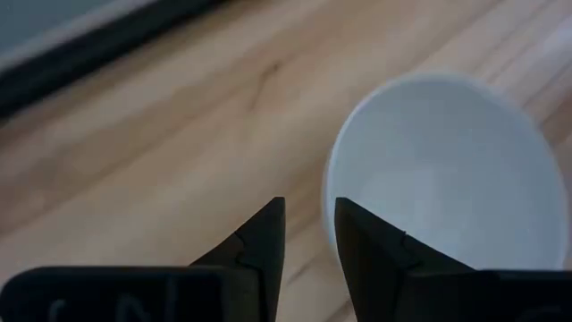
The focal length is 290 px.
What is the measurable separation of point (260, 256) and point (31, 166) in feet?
0.666

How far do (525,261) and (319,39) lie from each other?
8.49 inches

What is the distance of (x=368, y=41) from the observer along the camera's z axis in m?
0.254

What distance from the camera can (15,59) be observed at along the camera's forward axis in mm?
186

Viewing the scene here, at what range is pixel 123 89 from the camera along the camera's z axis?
8.08 inches

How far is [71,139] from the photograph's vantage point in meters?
0.193

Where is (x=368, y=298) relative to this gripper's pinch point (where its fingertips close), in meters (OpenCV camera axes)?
(0.011, 0.016, -0.035)

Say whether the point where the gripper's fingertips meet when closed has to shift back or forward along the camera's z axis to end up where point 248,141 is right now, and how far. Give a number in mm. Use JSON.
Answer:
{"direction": "forward", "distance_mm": 108}

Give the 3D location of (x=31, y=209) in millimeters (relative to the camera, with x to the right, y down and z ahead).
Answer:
(-163, 29, 182)

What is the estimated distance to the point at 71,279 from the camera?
0.034 m

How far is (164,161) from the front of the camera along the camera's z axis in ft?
0.666

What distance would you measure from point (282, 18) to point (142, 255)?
21.0 centimetres

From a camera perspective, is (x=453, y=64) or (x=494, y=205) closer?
(x=494, y=205)

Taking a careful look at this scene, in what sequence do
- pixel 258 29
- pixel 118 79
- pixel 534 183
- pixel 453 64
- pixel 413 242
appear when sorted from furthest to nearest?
1. pixel 453 64
2. pixel 258 29
3. pixel 118 79
4. pixel 534 183
5. pixel 413 242

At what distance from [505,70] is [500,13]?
2.45 inches

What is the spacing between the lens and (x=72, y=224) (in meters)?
0.185

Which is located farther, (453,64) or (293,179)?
(453,64)

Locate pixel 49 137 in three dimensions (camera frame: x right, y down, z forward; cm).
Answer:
(-15.9, -1.8, 19.1)

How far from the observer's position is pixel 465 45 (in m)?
0.276

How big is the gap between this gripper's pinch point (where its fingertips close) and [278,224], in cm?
2.9

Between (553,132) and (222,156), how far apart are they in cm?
31.5

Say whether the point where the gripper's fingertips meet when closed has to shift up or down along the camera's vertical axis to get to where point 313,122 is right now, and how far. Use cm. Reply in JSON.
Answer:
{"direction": "up", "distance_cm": 5.1}

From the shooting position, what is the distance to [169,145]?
0.674 ft

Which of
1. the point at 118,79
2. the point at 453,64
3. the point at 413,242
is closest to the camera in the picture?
the point at 413,242

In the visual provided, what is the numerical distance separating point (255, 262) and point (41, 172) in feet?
0.653

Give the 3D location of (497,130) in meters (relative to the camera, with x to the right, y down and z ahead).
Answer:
(0.135, -0.022, 0.184)

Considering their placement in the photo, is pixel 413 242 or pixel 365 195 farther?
pixel 365 195
